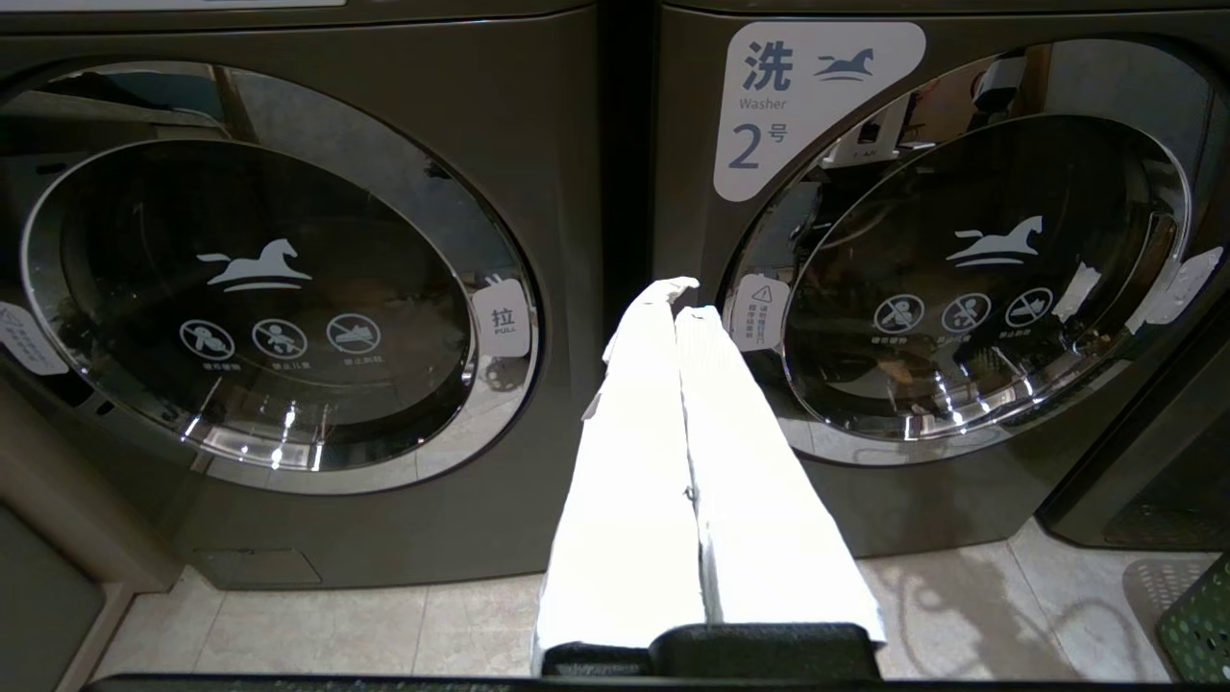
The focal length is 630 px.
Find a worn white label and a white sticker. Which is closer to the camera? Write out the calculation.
Worn white label: pixel (502, 310), depth ≈ 66.7 cm
White sticker: pixel (809, 68), depth ≈ 48.6 cm
Depths: 48.6 < 66.7
Closer: white sticker
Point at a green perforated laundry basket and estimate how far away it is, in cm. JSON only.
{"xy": [1193, 626], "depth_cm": 90.2}
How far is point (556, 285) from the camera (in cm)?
66.0
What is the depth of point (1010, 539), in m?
1.10
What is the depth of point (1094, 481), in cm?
98.0
